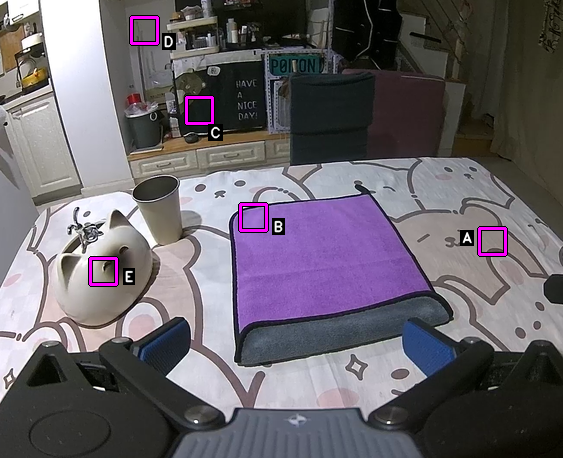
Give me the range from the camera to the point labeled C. 212.4 cm
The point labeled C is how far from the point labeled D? 84.6 cm
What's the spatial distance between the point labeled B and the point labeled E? 30.0 cm
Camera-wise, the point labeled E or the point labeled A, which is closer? the point labeled E
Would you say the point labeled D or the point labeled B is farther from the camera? the point labeled D
